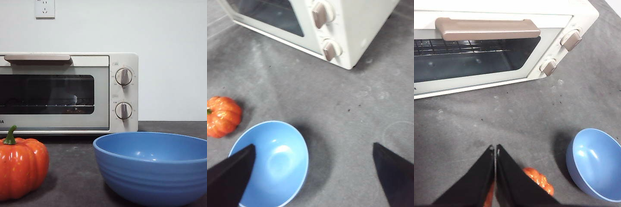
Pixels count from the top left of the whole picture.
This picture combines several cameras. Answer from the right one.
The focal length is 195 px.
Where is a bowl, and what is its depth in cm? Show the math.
Pixel: (598, 166)
Edge pixels: (598, 129), (598, 197)
Span in the image = 197 - 129 = 68 px
True span: about 13.6 cm
Distance = focal length * true span / span in the image = 195 * 13.6 / 68 = 39.0 cm
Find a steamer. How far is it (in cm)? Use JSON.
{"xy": [470, 47], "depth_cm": 43.2}
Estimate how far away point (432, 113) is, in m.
0.360
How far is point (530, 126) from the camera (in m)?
0.420
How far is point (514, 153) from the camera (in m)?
0.373
